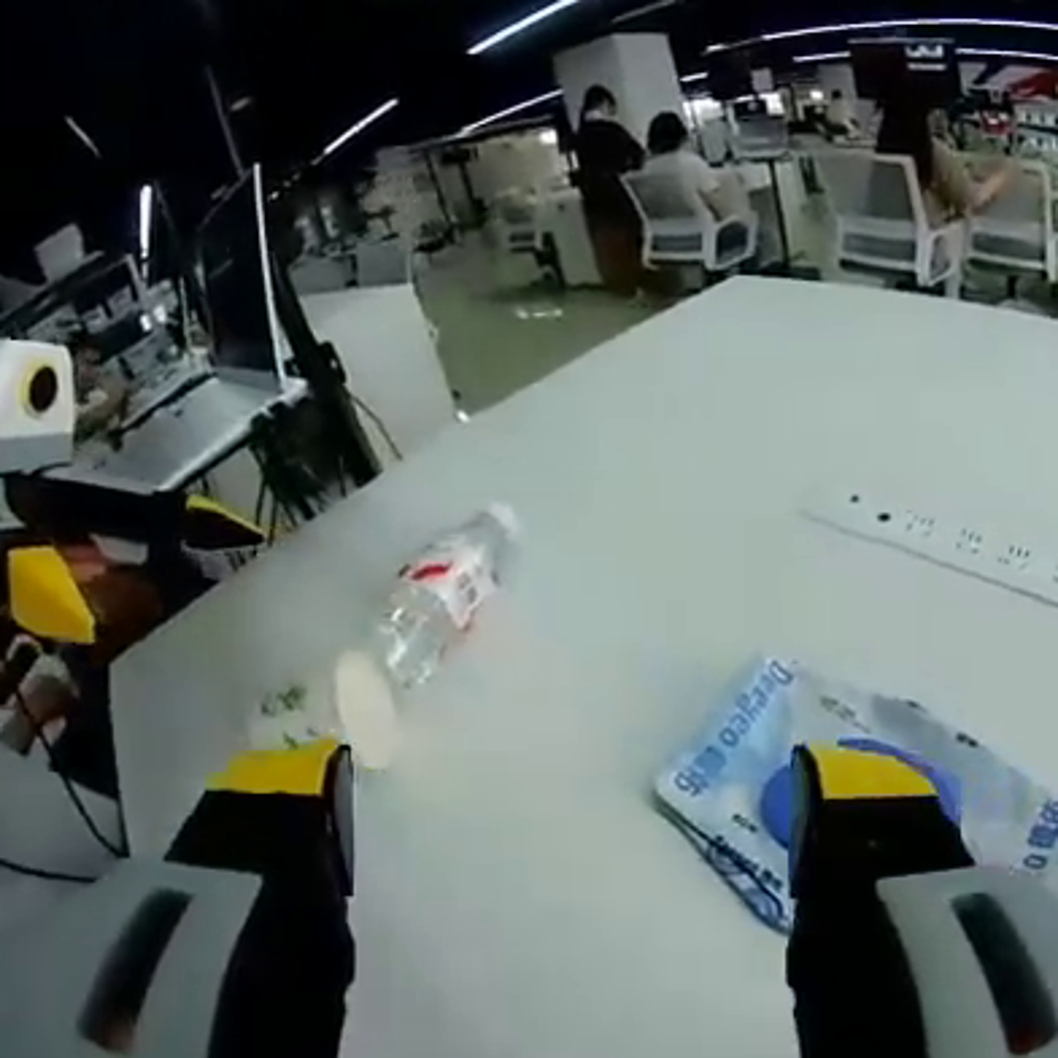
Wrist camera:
After img = np.flipud(img), which side of the bottle at (435, 600) is the long white power strip at (945, 541) on, left or right?
[A] left
[B] right
Answer:
[B]
Which side edge of the image, right or left, would the long white power strip at (945, 541) reach if pushed sideways along the longest route out?
[A] right
[B] left
Answer:
[B]
